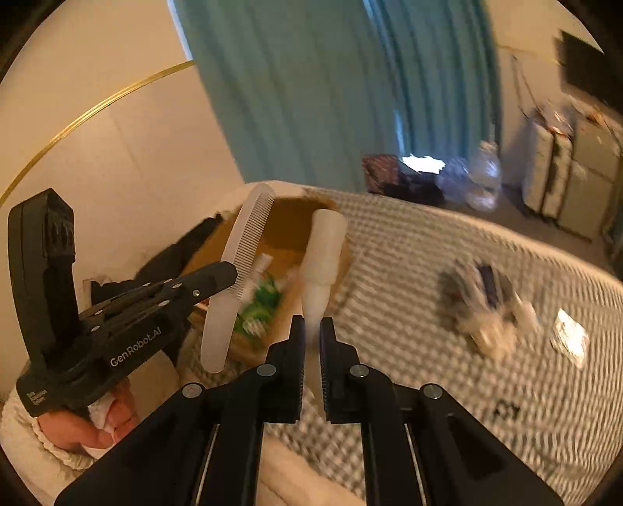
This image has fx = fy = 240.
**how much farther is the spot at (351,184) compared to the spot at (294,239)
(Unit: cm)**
about 96.3 centimeters

